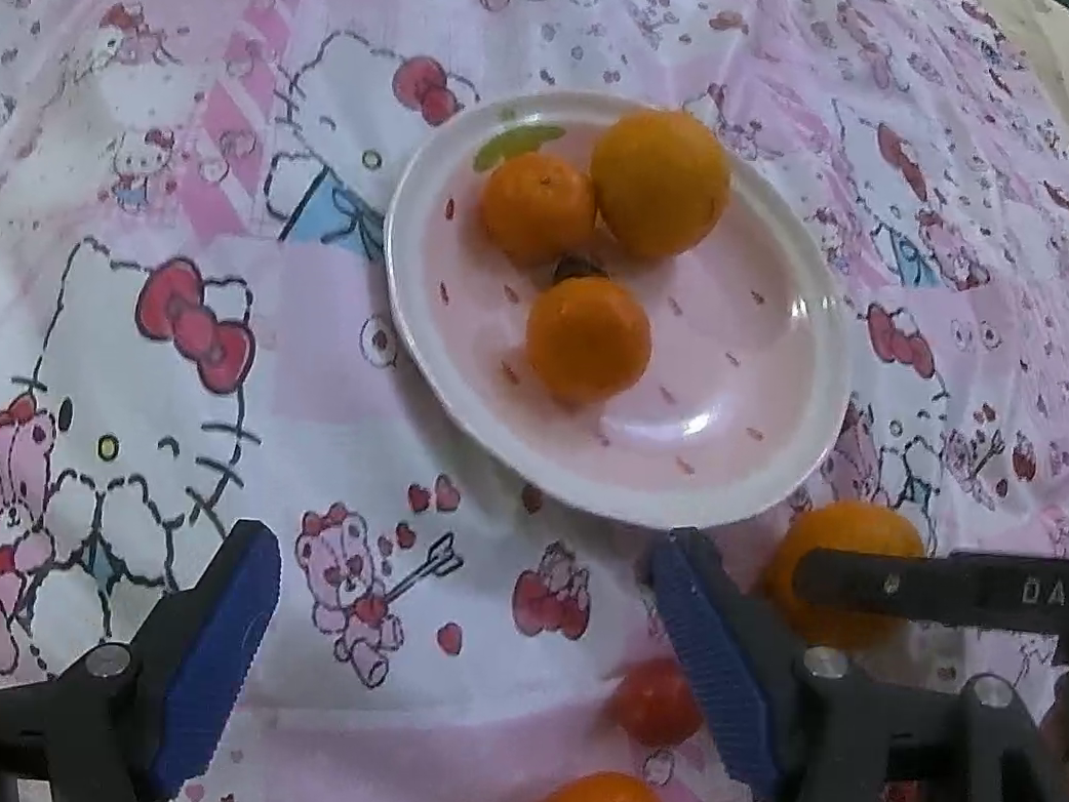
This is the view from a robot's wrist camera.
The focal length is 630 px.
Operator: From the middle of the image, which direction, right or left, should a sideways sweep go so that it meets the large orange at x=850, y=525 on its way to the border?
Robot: right
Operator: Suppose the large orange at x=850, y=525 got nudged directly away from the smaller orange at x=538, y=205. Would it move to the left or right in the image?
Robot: right
